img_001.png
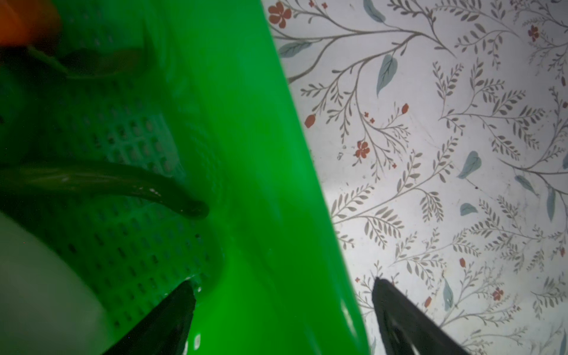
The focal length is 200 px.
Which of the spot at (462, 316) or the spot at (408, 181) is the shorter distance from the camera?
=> In the comparison between the spot at (462, 316) and the spot at (408, 181), the closer to the camera is the spot at (408, 181).
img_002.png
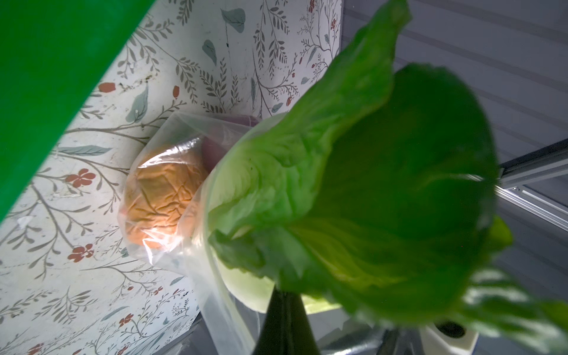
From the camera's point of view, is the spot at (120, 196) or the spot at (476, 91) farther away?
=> Of the two, the spot at (476, 91) and the spot at (120, 196), the farther is the spot at (476, 91).
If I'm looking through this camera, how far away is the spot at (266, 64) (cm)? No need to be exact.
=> From the look of it, the spot at (266, 64) is 26 centimeters from the camera.
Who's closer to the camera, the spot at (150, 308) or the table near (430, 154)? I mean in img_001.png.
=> Of the two, the spot at (150, 308) and the table near (430, 154), the one nearest the camera is the spot at (150, 308).
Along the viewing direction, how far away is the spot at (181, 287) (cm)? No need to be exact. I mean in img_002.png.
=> The range from the camera to the spot at (181, 287) is 37 centimeters.
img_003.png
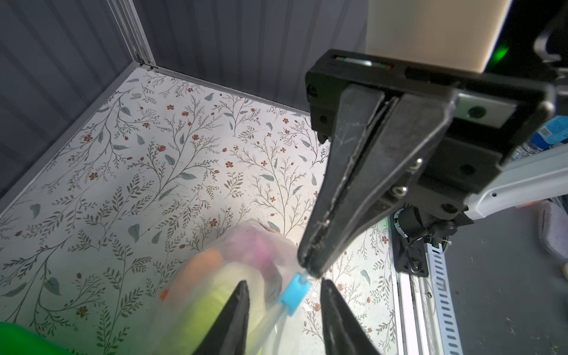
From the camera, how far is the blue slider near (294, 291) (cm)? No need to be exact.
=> The range from the camera to the blue slider near (294, 291) is 8 centimeters.
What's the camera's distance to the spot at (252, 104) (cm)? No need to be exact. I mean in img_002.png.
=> The z-distance from the camera to the spot at (252, 104) is 28 centimeters.
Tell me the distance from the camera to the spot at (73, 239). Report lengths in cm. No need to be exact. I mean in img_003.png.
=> In camera coordinates, the spot at (73, 239) has a depth of 33 centimeters.
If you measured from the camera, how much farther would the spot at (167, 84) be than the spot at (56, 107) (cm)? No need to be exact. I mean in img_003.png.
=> With the spot at (56, 107) set to zero depth, the spot at (167, 84) sits at 12 centimeters.
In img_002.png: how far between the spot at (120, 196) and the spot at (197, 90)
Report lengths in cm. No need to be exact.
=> The distance separating the spot at (120, 196) and the spot at (197, 90) is roughly 12 centimeters.
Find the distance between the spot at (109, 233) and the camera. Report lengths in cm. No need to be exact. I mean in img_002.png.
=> The distance from the camera to the spot at (109, 233) comes out to 19 centimeters.
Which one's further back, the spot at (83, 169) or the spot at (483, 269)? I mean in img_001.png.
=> Of the spot at (83, 169) and the spot at (483, 269), the more distant from the viewpoint is the spot at (483, 269).
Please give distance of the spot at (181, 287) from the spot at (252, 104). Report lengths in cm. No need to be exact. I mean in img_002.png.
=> Between the spot at (181, 287) and the spot at (252, 104), the distance is 33 centimeters.
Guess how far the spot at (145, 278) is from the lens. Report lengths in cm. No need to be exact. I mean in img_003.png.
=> The distance from the camera to the spot at (145, 278) is 33 centimeters.
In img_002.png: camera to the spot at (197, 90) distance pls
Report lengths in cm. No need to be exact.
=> The spot at (197, 90) appears at a camera distance of 19 centimeters.
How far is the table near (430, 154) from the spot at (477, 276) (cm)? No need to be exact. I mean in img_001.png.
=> The table near (430, 154) and the spot at (477, 276) are 13 centimeters apart.
